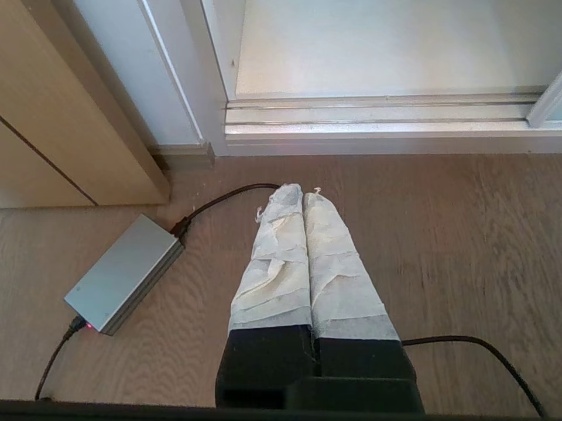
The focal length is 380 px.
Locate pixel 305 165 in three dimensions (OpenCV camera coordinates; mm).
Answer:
(53, -99, 837)

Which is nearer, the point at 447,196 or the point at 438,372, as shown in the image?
the point at 438,372

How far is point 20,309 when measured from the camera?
0.72 metres

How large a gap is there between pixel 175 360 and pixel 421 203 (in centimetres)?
56.1

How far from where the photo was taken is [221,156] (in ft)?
2.81

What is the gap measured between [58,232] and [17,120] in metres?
0.33

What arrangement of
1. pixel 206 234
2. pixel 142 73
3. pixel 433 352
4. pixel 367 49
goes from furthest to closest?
pixel 367 49 → pixel 206 234 → pixel 433 352 → pixel 142 73

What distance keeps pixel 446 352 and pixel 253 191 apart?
1.540 feet

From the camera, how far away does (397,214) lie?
77.9 centimetres

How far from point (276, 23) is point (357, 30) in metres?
0.20

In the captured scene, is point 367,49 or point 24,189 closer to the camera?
point 24,189

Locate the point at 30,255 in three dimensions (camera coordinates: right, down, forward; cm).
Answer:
(-52.0, 9.4, 76.5)

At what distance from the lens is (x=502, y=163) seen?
819 millimetres

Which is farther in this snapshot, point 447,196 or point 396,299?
point 447,196

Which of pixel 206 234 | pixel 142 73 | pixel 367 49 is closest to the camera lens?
pixel 142 73

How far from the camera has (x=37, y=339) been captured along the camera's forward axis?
2.269 ft

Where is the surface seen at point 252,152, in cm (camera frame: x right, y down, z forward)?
(-6.3, -12.8, 84.8)

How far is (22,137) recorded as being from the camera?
0.56m

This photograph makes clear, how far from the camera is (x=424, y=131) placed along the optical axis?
0.78 m

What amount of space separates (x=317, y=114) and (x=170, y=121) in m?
0.30

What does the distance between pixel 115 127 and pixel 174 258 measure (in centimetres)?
28.5

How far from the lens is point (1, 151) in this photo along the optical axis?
593 millimetres

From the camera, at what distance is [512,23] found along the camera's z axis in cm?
88.8
